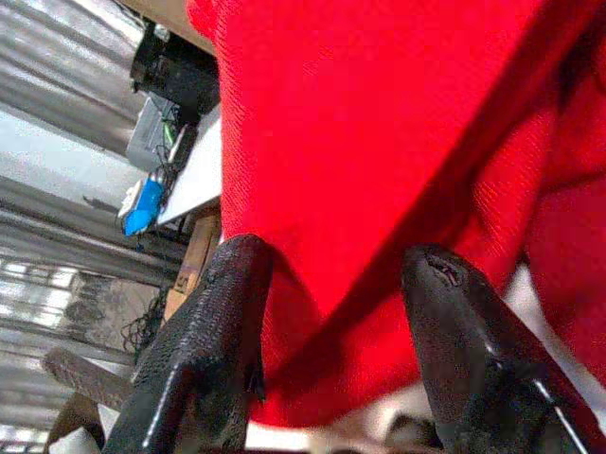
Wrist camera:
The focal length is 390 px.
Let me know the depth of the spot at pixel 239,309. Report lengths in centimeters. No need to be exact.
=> 7
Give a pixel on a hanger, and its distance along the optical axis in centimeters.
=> not visible
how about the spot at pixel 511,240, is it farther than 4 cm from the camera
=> yep
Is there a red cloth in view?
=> yep
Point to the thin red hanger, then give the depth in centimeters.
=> not visible
